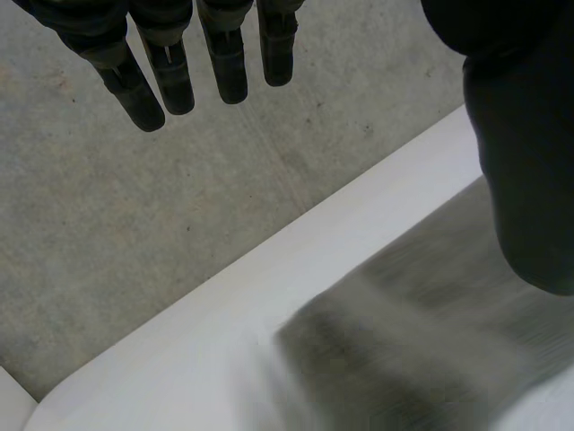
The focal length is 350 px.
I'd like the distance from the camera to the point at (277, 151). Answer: Looks like 69 cm.
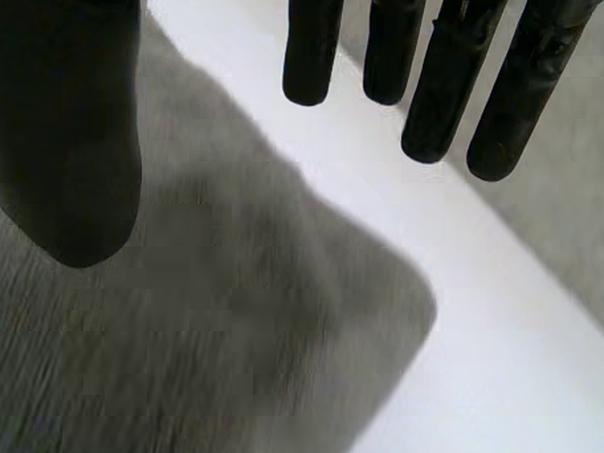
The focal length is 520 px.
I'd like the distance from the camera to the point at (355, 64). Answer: Looks like 64 cm.
